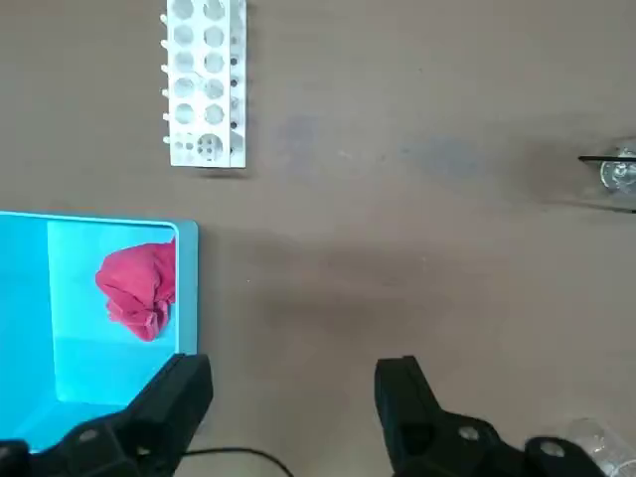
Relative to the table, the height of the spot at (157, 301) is 3 centimeters.
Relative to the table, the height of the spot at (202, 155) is 9 centimeters.
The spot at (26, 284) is 4 centimeters above the table.
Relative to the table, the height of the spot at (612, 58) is 0 centimeters.
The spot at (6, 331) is 8 centimeters above the table.
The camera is 55 centimeters above the table.
